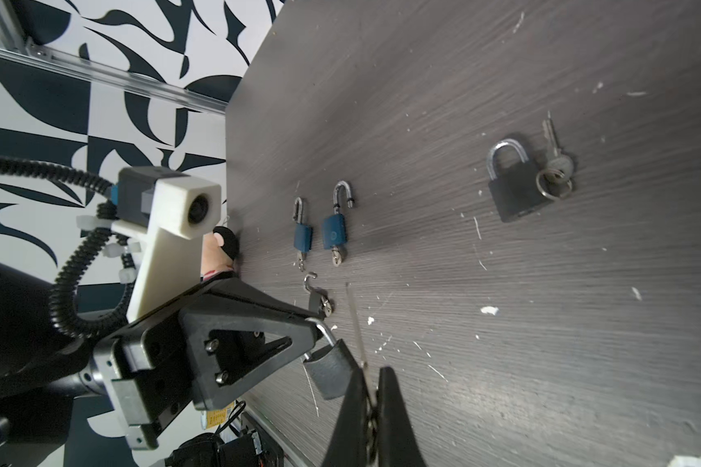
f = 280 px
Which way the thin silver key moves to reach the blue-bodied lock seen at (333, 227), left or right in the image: left.
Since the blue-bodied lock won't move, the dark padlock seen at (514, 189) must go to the left in the image to meet it.
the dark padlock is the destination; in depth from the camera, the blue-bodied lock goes closer
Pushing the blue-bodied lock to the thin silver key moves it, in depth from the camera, closer
